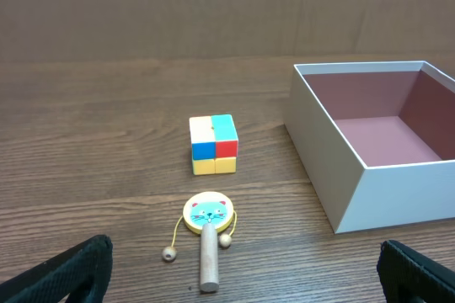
Q: which way to nudge the arm for the yellow cat-face rattle, left or right
Reply in plain English.
A: To bring the tool in line with the yellow cat-face rattle, nudge it left.
Q: Range to the cube at column 213, row 130? Reply in plain English.
A: Measured from the camera, the cube at column 213, row 130 is 30.2 cm away.
Q: How far is the yellow cat-face rattle in front of your fingers, counting only the direction they point? Reply in plain English.
A: Measured along the approach axis, the fingertips are short of the yellow cat-face rattle by 14.7 cm.
Q: Lateral offset, tool tip to the cube at column 213, row 130? Reply in plain English.
A: Taken left-right from the claw, the cube at column 213, row 130 is located 3.6 cm to the left.
